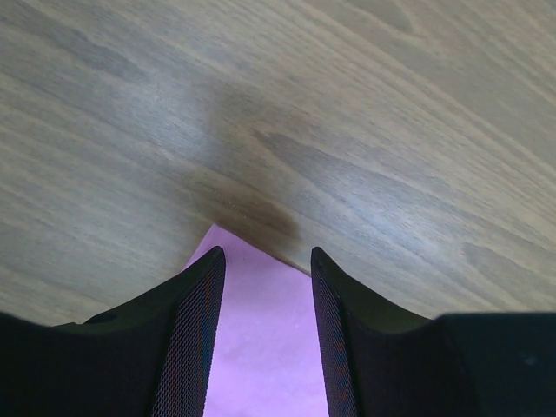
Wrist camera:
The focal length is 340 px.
Distance from camera: which is greater, the surface at 417,283 or the surface at 57,74?
surface at 417,283

Give me the range from the camera to the surface at 109,304. Use millimetres. Number only.
162

Does the surface at 460,293 fall at a range of less than 350 mm from the camera?
Yes.

